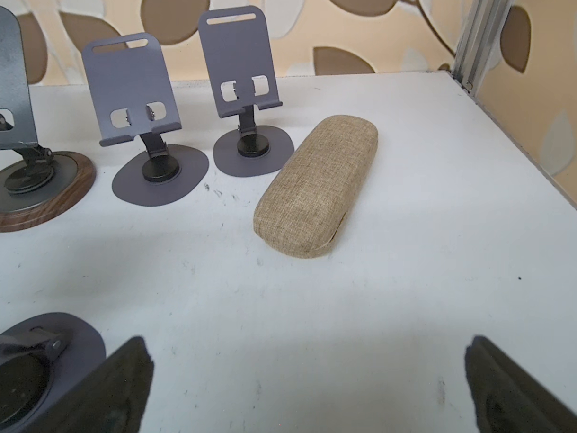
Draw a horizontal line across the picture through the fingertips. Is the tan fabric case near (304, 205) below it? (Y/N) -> N
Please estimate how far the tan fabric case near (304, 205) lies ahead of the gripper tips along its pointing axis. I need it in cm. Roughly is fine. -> ~13 centimeters
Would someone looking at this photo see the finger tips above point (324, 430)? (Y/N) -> Y
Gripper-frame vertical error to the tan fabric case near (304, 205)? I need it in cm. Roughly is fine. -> 3 centimeters down
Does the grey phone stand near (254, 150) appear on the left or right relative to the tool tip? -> left
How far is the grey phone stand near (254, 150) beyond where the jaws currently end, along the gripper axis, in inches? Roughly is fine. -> ~9 inches
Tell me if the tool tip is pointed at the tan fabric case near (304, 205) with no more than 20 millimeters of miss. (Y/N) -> N
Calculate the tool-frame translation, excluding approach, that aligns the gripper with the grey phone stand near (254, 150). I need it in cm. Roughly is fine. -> 5 centimeters left, 4 centimeters down
